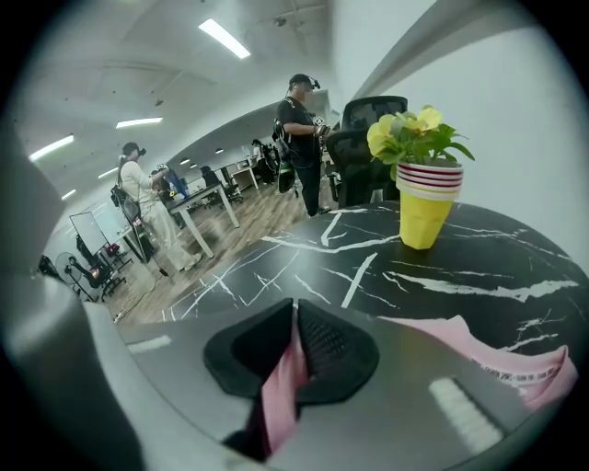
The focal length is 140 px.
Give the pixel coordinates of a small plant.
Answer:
(428, 198)

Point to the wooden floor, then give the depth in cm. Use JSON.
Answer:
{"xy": [261, 208], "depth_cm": 262.0}

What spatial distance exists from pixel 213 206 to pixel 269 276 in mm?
4528

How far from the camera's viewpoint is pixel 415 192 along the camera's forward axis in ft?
0.367

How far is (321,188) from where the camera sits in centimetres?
275.7

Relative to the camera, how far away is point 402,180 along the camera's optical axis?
0.122 meters

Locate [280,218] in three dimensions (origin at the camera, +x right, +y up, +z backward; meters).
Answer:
(-0.268, 0.193, -2.040)

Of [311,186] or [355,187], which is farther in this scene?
[311,186]

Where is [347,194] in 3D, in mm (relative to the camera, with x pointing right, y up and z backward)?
(327, 246, -881)

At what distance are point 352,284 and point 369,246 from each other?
0.213 feet

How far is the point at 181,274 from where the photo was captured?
1420 mm

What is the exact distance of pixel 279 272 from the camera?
7.03 inches

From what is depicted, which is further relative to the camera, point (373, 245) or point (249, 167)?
point (249, 167)

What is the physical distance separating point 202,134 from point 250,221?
344.3 centimetres

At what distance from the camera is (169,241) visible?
1.267 metres

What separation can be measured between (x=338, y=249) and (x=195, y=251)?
231.2 cm

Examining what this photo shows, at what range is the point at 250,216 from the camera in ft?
7.821

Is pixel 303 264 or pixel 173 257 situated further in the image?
pixel 173 257

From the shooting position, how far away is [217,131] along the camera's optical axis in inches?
131.63
